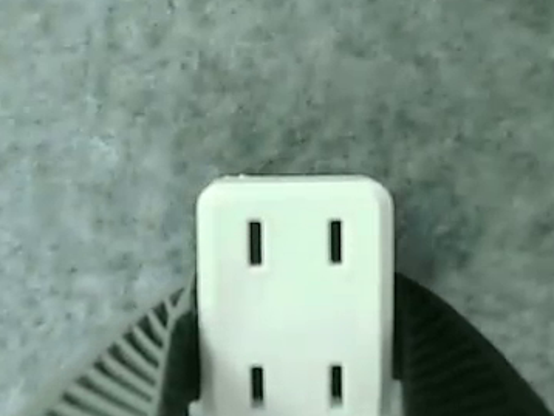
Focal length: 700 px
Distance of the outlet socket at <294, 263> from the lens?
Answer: The distance from the camera to the outlet socket at <294, 263> is 100 mm.
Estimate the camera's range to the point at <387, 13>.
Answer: The point at <387, 13> appears at a camera distance of 102 mm.
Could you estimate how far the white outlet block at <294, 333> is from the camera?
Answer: From the lens, the white outlet block at <294, 333> is about 102 mm away.
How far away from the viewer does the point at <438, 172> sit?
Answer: The depth of the point at <438, 172> is 109 mm.
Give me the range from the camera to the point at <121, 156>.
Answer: In camera coordinates, the point at <121, 156> has a depth of 110 mm.
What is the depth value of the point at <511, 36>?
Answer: From where the picture was taken, the point at <511, 36> is about 103 mm away.
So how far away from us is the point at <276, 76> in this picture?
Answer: From where the picture was taken, the point at <276, 76> is about 105 mm away.
